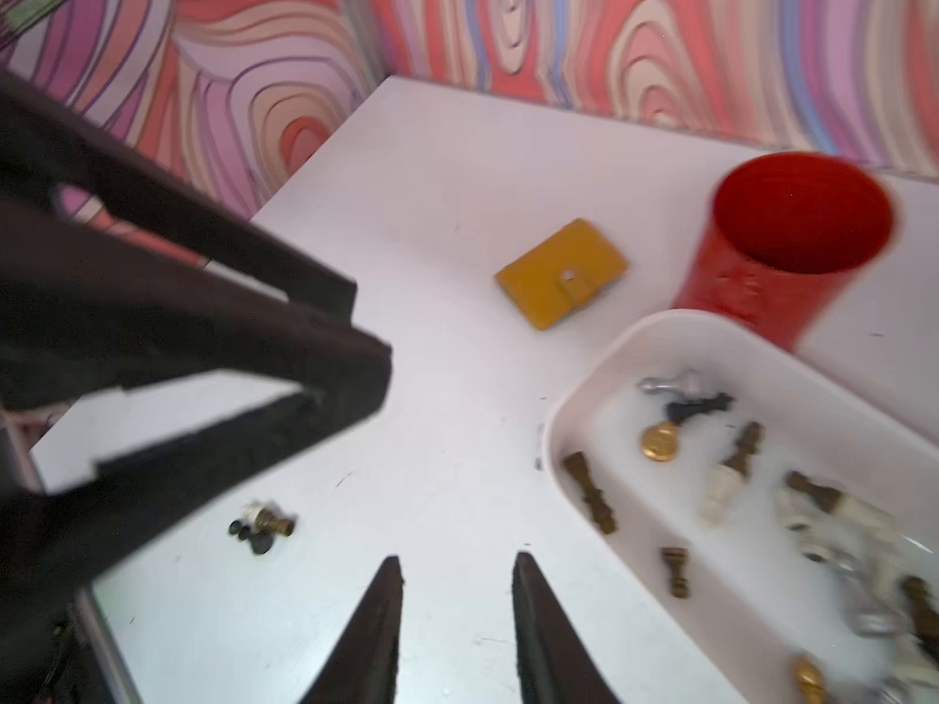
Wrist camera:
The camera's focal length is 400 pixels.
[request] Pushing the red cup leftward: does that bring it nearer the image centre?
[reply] Yes.
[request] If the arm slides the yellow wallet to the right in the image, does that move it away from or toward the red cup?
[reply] Toward.
